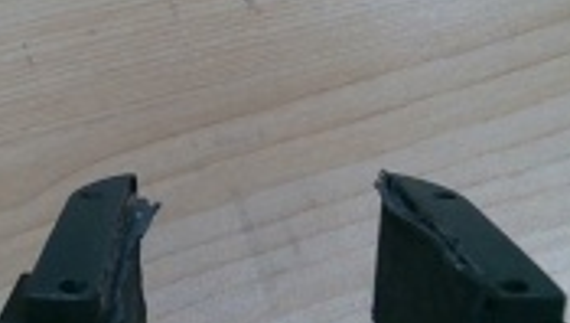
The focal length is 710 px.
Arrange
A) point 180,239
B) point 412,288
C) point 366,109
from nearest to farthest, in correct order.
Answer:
1. point 412,288
2. point 180,239
3. point 366,109

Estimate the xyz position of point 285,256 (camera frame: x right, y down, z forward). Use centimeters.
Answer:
(0.0, 2.1, 15.9)

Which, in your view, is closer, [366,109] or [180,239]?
[180,239]

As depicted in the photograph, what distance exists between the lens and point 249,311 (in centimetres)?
15.2

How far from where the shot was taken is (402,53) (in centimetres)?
19.3

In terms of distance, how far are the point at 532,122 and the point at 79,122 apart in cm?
11.2

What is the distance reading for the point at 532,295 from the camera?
0.249 feet

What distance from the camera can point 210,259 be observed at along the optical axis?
15.8 cm

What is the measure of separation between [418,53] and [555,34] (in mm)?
36

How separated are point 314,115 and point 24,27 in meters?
0.086

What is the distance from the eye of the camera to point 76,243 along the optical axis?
0.270 feet

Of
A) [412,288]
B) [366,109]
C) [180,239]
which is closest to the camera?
[412,288]

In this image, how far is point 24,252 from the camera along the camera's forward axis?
15.7 centimetres

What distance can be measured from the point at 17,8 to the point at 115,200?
12.9 cm

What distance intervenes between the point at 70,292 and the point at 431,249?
43 mm

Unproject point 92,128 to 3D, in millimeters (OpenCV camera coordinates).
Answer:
(-49, -8, 177)

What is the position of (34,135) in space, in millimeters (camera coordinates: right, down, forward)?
(-64, -7, 175)

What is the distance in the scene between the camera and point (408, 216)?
9.6cm

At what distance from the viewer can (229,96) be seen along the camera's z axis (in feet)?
0.602

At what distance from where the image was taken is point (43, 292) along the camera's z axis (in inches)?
2.85

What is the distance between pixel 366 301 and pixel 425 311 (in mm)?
64

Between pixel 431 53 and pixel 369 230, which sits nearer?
pixel 369 230

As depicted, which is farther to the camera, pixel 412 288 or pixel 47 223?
pixel 47 223
